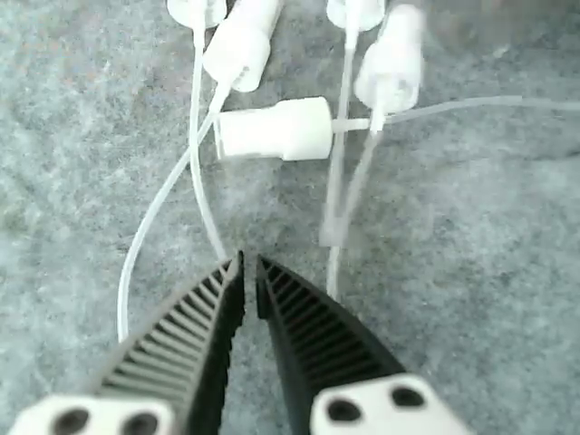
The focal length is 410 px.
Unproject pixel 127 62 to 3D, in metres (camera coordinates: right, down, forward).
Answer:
(-0.062, -0.061, 0.159)

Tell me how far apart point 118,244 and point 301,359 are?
8.6cm

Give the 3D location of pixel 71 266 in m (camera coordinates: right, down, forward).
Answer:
(-0.075, 0.017, 0.143)

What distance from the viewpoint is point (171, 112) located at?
155 mm

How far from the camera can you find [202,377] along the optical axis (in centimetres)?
8.4

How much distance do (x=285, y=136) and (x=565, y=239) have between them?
10.3 cm

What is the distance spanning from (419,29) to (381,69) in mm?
28

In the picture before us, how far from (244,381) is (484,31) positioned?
158 millimetres

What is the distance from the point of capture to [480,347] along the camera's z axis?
135mm

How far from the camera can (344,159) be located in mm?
150

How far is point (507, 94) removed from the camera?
155 mm

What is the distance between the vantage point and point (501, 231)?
143 mm

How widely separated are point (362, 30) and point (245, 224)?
0.089 m

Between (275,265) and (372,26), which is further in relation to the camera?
(372,26)

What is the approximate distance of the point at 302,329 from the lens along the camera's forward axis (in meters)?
0.098

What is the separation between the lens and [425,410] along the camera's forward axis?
71 millimetres

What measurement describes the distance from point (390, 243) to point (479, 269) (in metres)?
0.031

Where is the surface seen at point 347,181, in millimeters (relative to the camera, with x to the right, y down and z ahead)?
(21, -14, 148)

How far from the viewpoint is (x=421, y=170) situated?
0.487 feet
